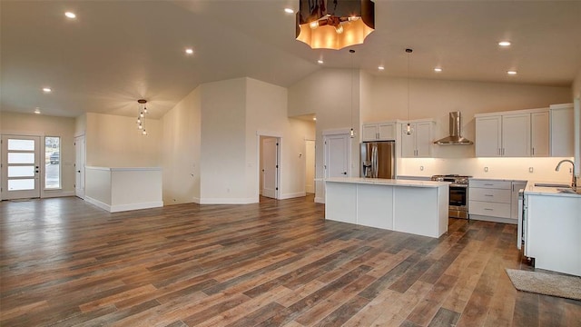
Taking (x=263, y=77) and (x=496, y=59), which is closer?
(x=496, y=59)

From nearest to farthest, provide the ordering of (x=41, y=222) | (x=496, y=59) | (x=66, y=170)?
(x=496, y=59) < (x=41, y=222) < (x=66, y=170)

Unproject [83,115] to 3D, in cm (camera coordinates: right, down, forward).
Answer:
(-682, -157, 938)

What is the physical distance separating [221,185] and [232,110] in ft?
6.92

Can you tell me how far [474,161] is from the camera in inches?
251

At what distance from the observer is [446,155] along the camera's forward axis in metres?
6.71

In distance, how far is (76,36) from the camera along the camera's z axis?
519cm

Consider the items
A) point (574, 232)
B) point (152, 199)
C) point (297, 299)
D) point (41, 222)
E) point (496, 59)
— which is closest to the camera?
point (297, 299)

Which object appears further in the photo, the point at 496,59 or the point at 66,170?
the point at 66,170

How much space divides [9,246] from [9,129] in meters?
7.38

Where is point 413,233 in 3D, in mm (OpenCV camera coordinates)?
(2015, 1153, 4652)

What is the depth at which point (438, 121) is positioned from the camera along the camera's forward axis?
6871 millimetres

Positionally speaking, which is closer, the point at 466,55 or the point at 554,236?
the point at 554,236

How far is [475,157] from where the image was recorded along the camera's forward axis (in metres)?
6.32

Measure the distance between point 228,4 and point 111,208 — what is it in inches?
203

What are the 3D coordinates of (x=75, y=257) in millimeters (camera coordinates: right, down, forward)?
(-2692, 1178, 3561)

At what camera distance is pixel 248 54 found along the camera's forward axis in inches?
262

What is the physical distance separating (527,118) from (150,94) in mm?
9154

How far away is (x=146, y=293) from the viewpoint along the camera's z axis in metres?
2.61

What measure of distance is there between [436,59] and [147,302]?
5743 mm

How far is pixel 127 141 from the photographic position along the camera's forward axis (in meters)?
10.1

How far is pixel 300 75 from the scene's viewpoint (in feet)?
27.1

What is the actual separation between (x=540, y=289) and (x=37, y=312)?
14.6 ft
